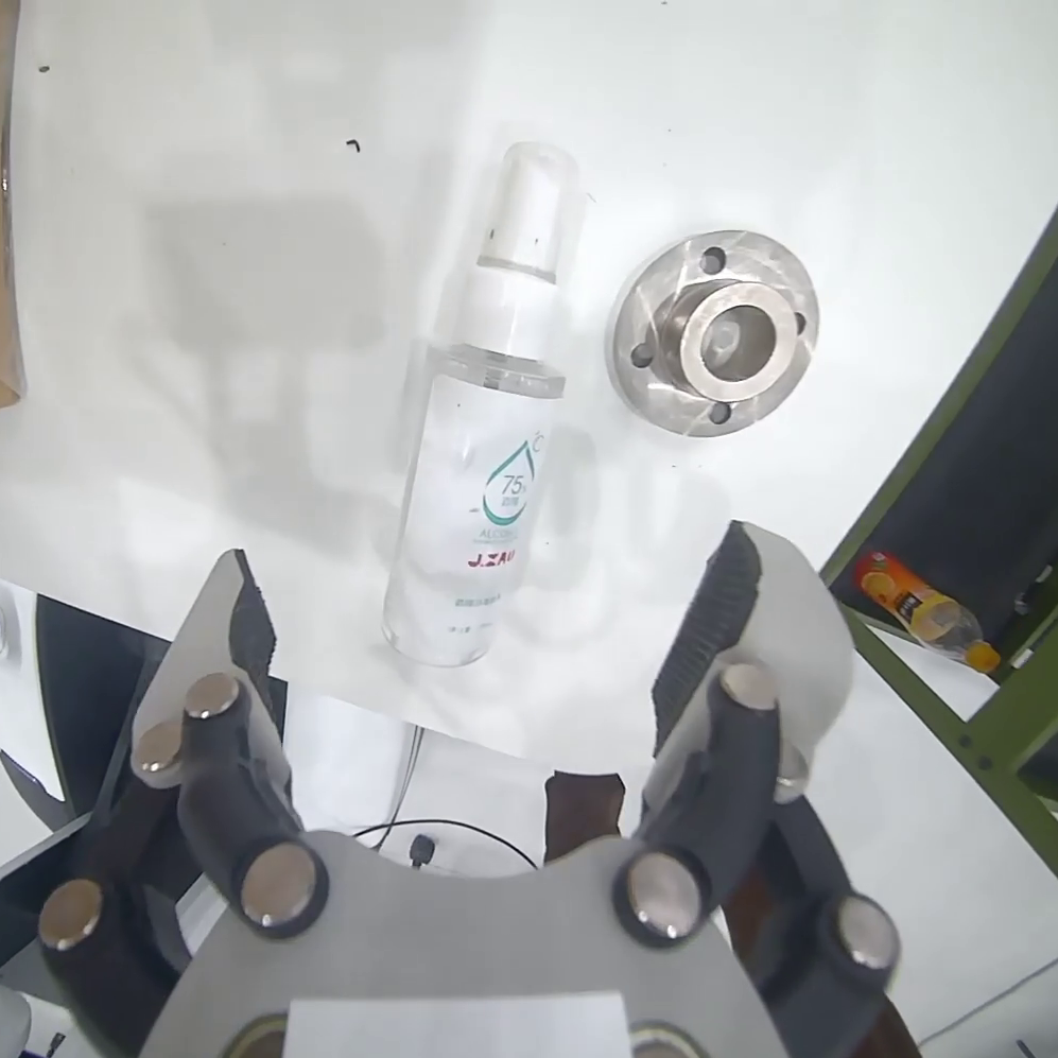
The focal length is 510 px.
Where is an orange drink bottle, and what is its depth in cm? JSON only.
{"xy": [926, 613], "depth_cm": 59.8}
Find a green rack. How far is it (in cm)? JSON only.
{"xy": [1023, 512], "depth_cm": 64.1}
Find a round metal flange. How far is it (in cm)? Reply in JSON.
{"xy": [712, 332], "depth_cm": 14.4}
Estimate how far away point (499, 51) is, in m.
0.127
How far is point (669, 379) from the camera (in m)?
0.152
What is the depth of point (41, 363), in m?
0.174
